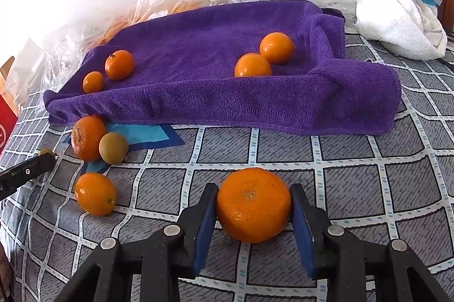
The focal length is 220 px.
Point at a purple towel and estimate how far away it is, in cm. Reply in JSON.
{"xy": [187, 54], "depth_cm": 25.6}
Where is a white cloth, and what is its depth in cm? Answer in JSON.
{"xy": [393, 16], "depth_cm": 18.1}
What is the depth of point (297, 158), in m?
0.140
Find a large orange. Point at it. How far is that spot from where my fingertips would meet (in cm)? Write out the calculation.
Where the fingertips would meet: pixel (255, 194), depth ~ 12.9 cm
Large orange: pixel (254, 199), depth ~ 9.7 cm
Ahead = object depth - fingertip depth = 9.7 - 12.9 = -3.2 cm
Right of the fingertips ~ -0.1 cm
Down from the fingertips ~ -0.7 cm
Straight-line distance = sqrt(ahead**2 + right**2 + down**2) = sqrt((-3.2)**2 + (-0.1)**2 + (-0.7)**2) = 3.3 cm
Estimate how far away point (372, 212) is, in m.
0.108
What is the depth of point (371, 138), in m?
0.142
